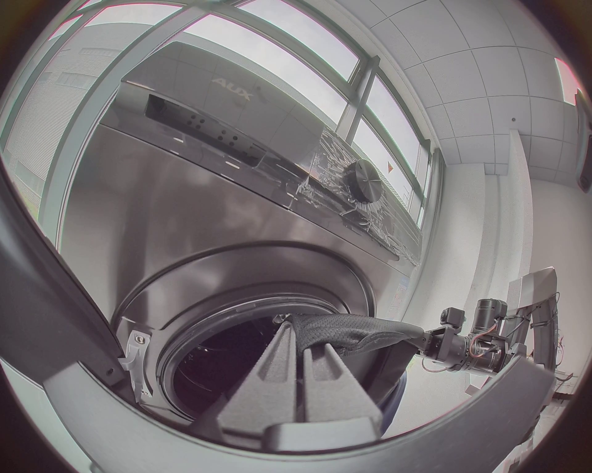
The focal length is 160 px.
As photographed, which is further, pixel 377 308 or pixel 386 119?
pixel 386 119

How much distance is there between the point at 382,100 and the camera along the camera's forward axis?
1.246 meters

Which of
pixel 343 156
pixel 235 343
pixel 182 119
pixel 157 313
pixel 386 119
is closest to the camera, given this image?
pixel 182 119

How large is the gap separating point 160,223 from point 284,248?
0.120 meters

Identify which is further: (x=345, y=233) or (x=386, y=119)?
(x=386, y=119)

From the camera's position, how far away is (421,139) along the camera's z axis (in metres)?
1.771

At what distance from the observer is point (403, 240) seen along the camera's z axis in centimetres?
27.1

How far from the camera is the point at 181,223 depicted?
0.385 ft

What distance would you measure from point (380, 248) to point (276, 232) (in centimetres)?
18.0

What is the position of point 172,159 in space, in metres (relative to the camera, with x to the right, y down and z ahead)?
(-0.100, -0.063, 0.104)

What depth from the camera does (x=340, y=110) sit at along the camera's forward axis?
3.611 feet

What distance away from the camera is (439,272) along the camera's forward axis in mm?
1588

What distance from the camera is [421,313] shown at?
159.8 cm

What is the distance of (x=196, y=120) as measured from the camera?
0.104 metres

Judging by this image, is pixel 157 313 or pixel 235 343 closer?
pixel 157 313

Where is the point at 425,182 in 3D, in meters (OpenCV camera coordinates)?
(1.914, -0.786, 1.897)

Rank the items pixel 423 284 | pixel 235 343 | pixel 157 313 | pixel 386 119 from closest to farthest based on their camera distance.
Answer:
pixel 157 313 < pixel 235 343 < pixel 386 119 < pixel 423 284

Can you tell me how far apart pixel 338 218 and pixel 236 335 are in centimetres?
51.1

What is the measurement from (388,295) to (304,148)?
31.4 centimetres

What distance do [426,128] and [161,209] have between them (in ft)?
9.425

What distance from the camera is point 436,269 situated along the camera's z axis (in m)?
1.632

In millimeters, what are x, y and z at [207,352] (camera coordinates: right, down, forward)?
(-278, 370, 395)

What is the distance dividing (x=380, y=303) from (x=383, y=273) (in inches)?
2.78
